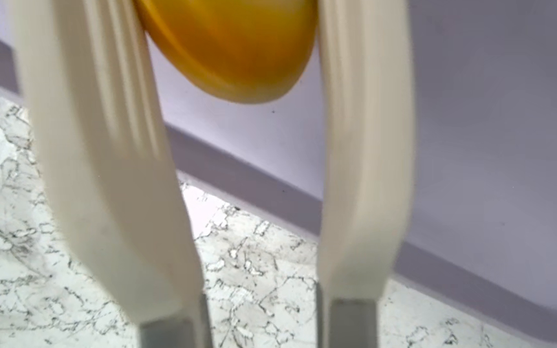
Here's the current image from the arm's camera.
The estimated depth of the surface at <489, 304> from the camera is 0.16 metres.
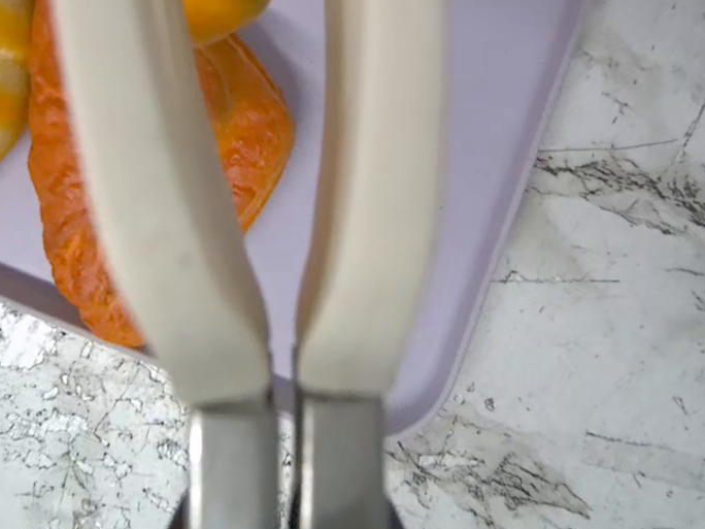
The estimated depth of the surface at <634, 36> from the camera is 0.26 metres.
